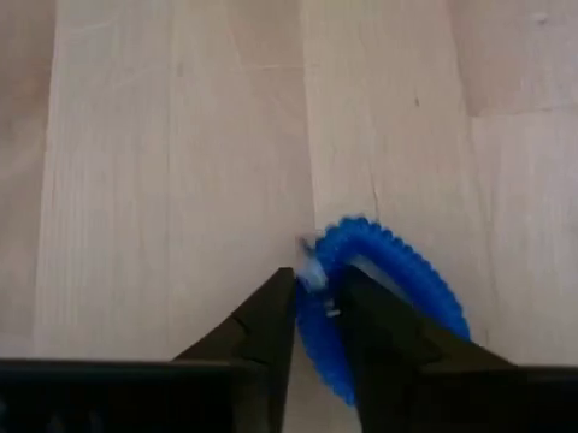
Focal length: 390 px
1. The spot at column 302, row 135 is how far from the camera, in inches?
4.5 inches
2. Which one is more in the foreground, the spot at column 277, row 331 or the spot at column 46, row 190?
the spot at column 277, row 331
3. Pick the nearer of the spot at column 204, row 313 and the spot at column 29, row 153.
the spot at column 204, row 313
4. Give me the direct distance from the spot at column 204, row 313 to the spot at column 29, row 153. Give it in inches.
3.3 inches
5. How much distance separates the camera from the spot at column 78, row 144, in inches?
5.0 inches
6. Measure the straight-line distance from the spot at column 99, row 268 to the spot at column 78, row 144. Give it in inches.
1.7 inches
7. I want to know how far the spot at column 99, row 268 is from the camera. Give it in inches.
4.6 inches
